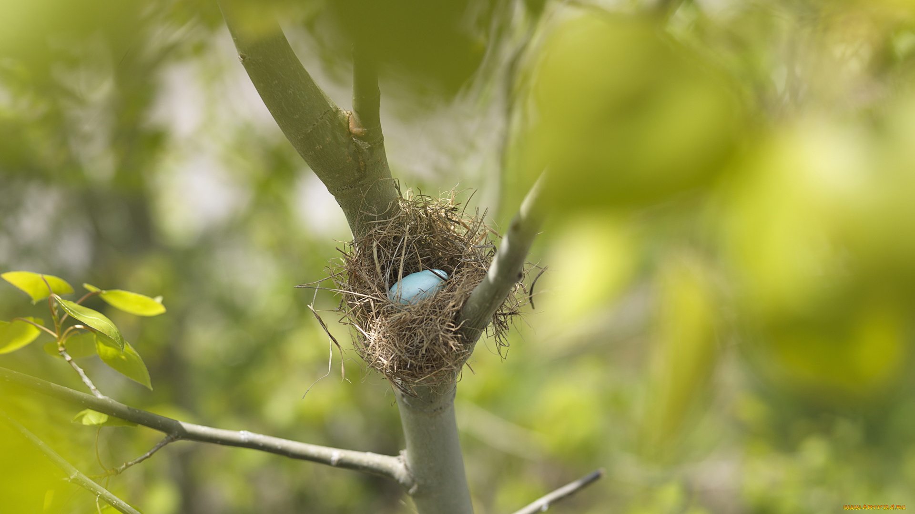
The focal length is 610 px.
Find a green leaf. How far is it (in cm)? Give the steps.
Location: (92, 319)
Opposite edges: (54, 295), (126, 341)
Size in pixels = sqrt((126 - 54)^2 + (341 - 295)^2) = 85 px
Physical size: about 3.3 cm
Depth = focal length * physical size / size in pixels = 610 * 3.3 / 85 = 23.7 cm
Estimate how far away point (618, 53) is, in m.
0.09
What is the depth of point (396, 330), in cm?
29.8
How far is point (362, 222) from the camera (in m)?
0.27
